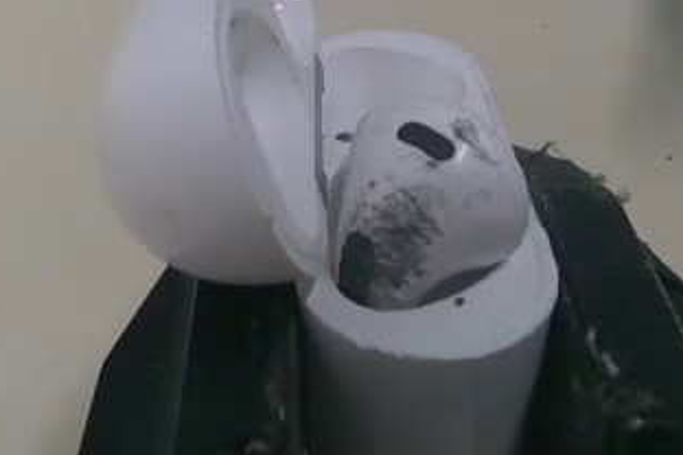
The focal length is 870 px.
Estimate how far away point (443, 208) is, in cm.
6.4
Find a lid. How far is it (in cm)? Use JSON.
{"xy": [178, 176], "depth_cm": 5.9}
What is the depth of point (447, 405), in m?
0.062
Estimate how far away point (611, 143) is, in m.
0.240
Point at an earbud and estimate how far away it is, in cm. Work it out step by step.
Location: (432, 202)
Edge pixels: (333, 205), (528, 205)
Span in pixels = 528 − 333 = 195 px
True span ≈ 1.5 cm
Depth = focal length × true span ÷ span in pixels = 870 × 1.5 ÷ 195 = 6.7 cm
